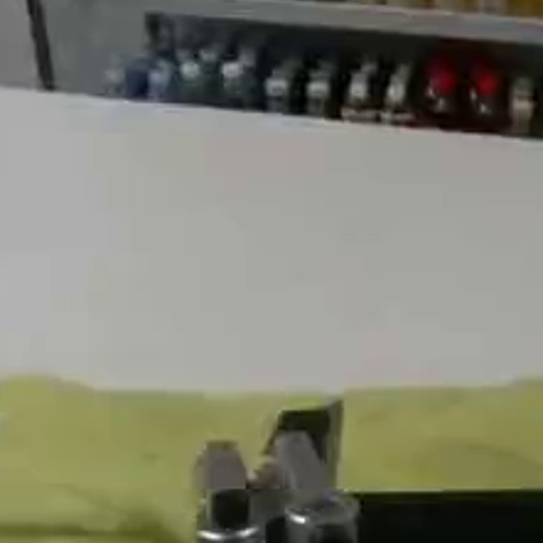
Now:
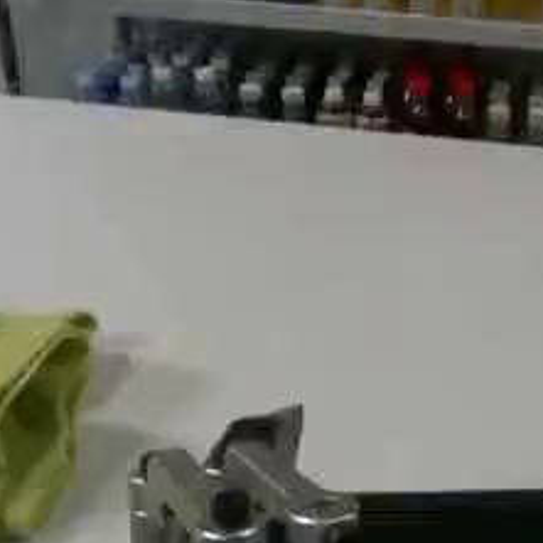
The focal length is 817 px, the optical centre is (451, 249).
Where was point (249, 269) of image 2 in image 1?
[282, 259]
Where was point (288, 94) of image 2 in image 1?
[313, 90]
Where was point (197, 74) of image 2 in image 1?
[224, 70]
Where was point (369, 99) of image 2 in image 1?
[393, 95]
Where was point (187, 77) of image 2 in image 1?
[215, 73]
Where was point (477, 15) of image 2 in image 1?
[501, 12]
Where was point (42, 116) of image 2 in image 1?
[80, 111]
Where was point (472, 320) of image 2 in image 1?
[498, 309]
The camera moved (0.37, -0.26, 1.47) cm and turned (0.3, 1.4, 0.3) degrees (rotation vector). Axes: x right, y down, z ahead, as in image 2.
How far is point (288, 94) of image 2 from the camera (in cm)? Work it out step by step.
Match in image 1: (313, 90)
Lens distortion: small
Without the rotation = (313, 90) rotated by (-0.3, -1.4, -0.3) degrees = (292, 95)
Shift in x = 292 − 288 = 4 px, too small to triangulate
Depth by eye ≈ 140.9 cm
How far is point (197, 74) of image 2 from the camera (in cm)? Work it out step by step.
Match in image 1: (224, 70)
Lens distortion: small
Without the rotation = (224, 70) rotated by (-0.3, -1.4, -0.3) degrees = (202, 74)
Shift in x = 202 − 197 = 5 px, too small to triangulate
Depth by eye ≈ 140.0 cm
